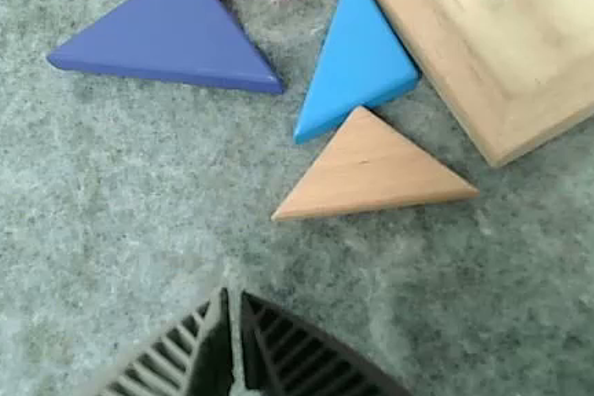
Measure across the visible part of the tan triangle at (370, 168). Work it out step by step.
Real size ≈ 2.4 cm
Edges: (363, 108), (375, 209)
Size in pixels = √((375 - 363)² + (209 - 108)²) = 102 px
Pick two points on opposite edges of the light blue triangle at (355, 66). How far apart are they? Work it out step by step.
Real size ≈ 2.4 cm
Edges: (321, 55), (413, 86)
Size in pixels = √((413 - 321)² + (86 - 55)²) = 97 px
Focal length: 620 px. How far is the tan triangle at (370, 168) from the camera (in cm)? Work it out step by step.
Depth = focal length × real size / size in pixels = 620 × 2.4 / 102 = 14.6 cm
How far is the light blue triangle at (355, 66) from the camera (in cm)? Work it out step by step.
Depth = focal length × real size / size in pixels = 620 × 2.4 / 97 = 15.3 cm
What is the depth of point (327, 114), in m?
0.151
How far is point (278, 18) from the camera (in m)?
0.167
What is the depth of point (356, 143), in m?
0.146
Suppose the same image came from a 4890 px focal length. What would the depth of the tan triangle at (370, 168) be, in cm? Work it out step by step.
Depth = focal length × real size / size in pixels = 4890 × 2.4 / 102 = 115.1 cm
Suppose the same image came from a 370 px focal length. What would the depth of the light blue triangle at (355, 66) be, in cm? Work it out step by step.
Depth = focal length × real size / size in pixels = 370 × 2.4 / 97 = 9.2 cm
